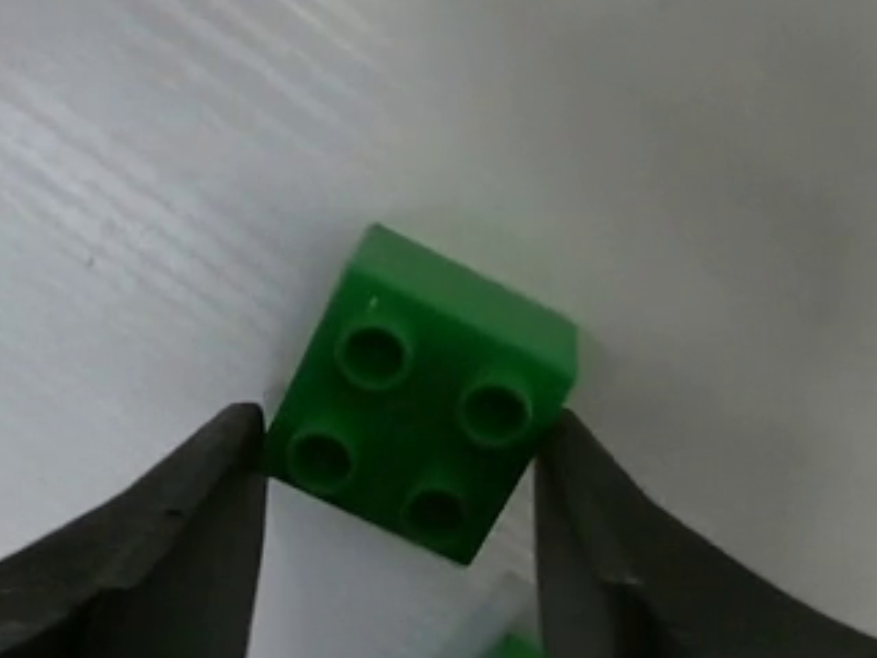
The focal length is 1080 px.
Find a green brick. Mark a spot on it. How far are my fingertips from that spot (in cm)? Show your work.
Where the fingertips would meet: at (398, 432), depth ≈ 14.9 cm
Green brick: at (431, 385), depth ≈ 13.0 cm
Forward = object depth - fingertip depth = 13.0 - 14.9 = -1.9 cm
Right of the fingertips ≈ 0.5 cm
Down from the fingertips ≈ -0.8 cm
Total distance = √(forward² + right² + down²) = √((-1.9)² + 0.5² + (-0.8)²) = 2.1 cm
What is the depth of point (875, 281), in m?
0.142
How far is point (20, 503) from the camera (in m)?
0.165
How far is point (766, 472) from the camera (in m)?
0.152
